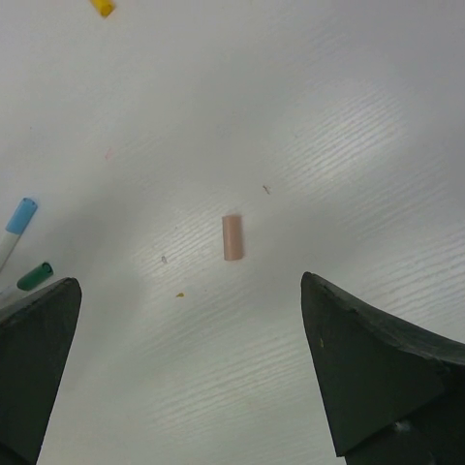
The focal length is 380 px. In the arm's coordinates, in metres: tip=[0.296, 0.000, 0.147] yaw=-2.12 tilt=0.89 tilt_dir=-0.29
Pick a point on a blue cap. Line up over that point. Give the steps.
Blue cap: pixel (27, 207)
Spot straight below the gripper: (249, 258)
Offset right in the picture ≈ -0.182 m
Offset up in the picture ≈ 0.041 m
Picture right, in the arm's axes = (cos(yaw), sin(yaw)) = (cos(-2.12), sin(-2.12)) = (-0.522, -0.853)
Picture up, in the arm's axes = (-sin(yaw), cos(yaw)) = (0.853, -0.522)
Move = offset right · picture right + offset up · picture up = -0.182 · (-0.522, -0.853) + 0.041 · (0.853, -0.522) = (0.130, 0.134) m
Target = tip + move = (0.296, 0.000) + (0.130, 0.134) = (0.426, 0.134) m
Length of the move = √(0.130² + 0.134²) = 0.187 m
Lined up already (within 0.02 m)? 0.187 ≥ 0.02, so no
